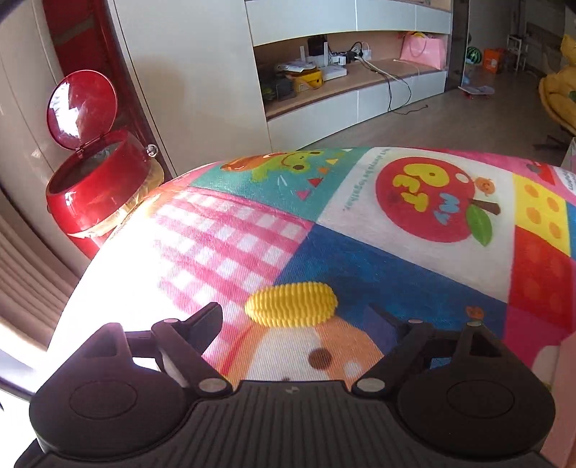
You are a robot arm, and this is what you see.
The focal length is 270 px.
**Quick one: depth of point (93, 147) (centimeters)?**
roughly 47.6 centimeters

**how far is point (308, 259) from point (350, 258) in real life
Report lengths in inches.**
roughly 1.4 inches

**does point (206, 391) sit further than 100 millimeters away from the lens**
no

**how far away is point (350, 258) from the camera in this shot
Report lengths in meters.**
roughly 0.229 meters

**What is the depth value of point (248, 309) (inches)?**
roughly 7.6 inches

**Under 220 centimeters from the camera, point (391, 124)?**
yes

